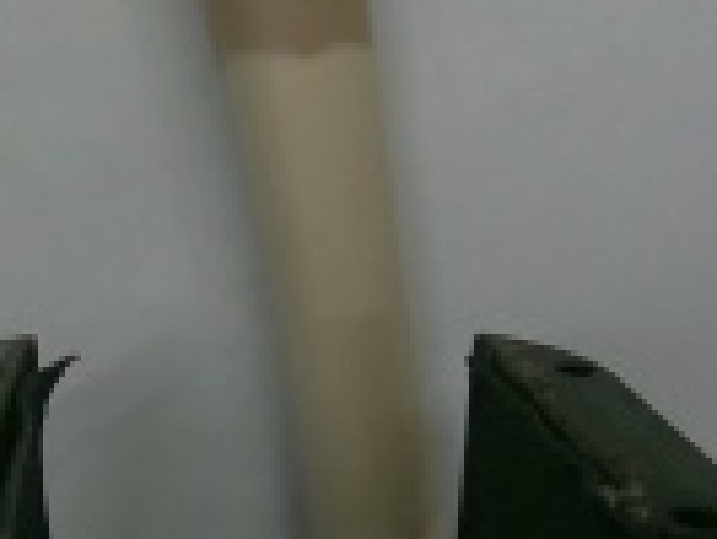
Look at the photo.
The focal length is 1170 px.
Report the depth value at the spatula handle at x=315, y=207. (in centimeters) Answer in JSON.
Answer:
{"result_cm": 10.6}
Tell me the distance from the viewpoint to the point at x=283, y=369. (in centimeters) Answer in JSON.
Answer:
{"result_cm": 11.3}
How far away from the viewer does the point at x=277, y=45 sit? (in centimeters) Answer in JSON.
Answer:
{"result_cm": 10.5}
